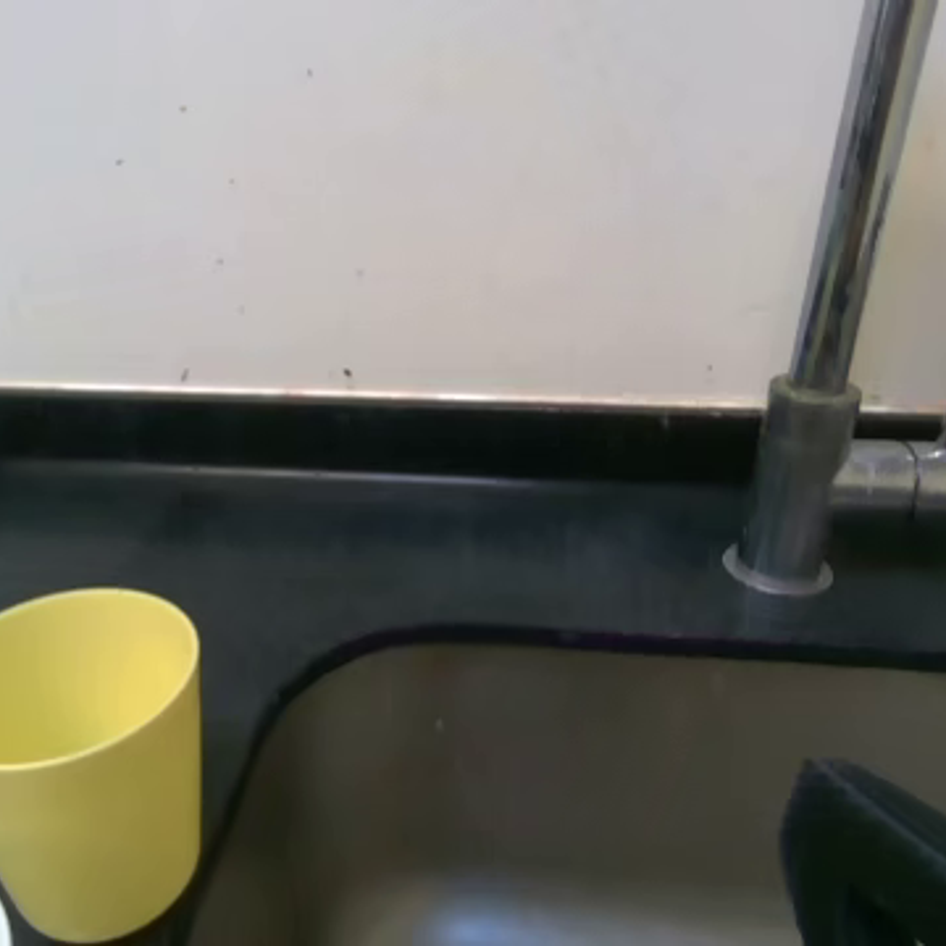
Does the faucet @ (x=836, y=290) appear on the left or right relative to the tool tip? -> Right, as far as I can tell.
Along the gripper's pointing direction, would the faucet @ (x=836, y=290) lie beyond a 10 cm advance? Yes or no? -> yes
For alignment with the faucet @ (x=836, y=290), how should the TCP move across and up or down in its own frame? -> You'd move 19.1 cm right and 2.6 cm down.
